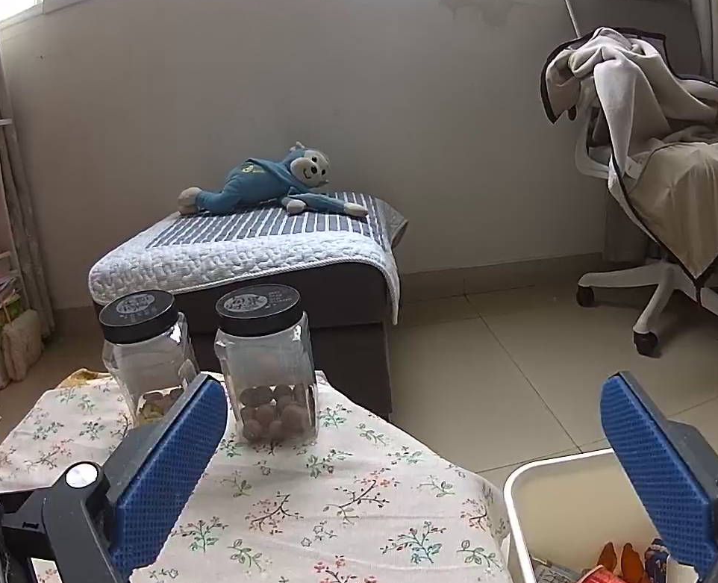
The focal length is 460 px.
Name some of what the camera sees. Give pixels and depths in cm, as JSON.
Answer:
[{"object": "white bin", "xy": [536, 488], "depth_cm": 41.7}, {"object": "tablecloth", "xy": [334, 548], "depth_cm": 36.0}, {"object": "draped office chair", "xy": [670, 182], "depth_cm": 77.7}]

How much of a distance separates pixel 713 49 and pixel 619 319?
950 mm

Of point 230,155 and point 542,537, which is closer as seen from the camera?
point 542,537

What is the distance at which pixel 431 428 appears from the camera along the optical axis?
0.890 m

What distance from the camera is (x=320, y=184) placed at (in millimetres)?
1061

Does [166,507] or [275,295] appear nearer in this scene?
[166,507]

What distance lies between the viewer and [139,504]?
78 mm

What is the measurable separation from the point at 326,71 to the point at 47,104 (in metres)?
0.913

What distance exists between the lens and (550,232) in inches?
55.98

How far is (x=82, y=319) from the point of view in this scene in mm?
1368

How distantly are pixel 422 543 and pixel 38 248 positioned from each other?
148.2 cm

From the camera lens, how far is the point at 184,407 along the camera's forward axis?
104mm

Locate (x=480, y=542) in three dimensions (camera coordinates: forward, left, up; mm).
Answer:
(347, -97, -219)

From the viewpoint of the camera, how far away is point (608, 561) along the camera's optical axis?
1.487 ft

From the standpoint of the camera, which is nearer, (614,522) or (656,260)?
(614,522)

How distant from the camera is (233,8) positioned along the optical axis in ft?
3.601

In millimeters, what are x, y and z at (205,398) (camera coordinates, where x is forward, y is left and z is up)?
(112, 40, -28)

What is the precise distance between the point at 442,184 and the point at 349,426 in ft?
3.204
